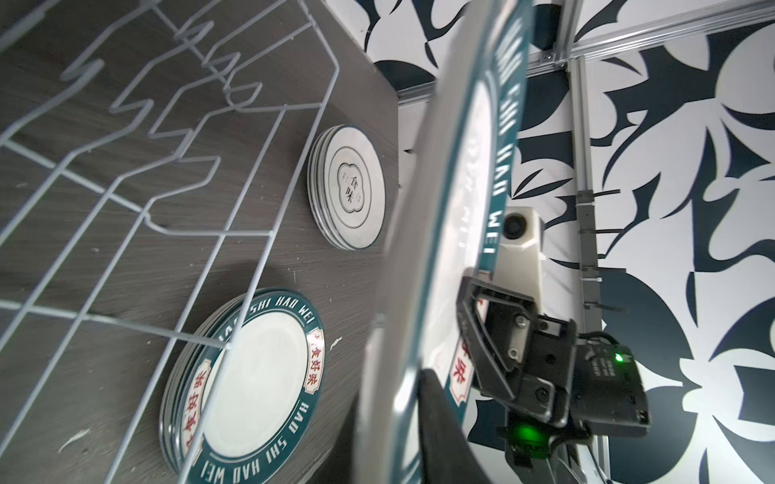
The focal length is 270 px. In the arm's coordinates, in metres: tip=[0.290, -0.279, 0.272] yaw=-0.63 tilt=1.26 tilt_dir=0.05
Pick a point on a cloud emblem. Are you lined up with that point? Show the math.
Cloud emblem: pixel (347, 188)
Going straight down, the gripper lands at: (63, 336)
Offset right in the image ≈ 0.299 m
Offset up in the image ≈ 0.193 m
Image right, in the arm's axes = (cos(yaw), sin(yaw)) = (cos(-0.63), sin(-0.63)) = (0.808, -0.589)
Image up, in the arm's axes = (-sin(yaw), cos(yaw)) = (0.589, 0.808)
Move = offset right × image right + offset up × image up = 0.299 × (0.808, -0.589) + 0.193 × (0.589, 0.808) = (0.355, -0.020) m
Goal = tip + move = (0.290, -0.279) + (0.355, -0.020) = (0.645, -0.299) m
Distance to move = √(0.355² + (-0.020)²) = 0.356 m
Lined up (within 0.02 m)? 0.356 ≥ 0.02, so no
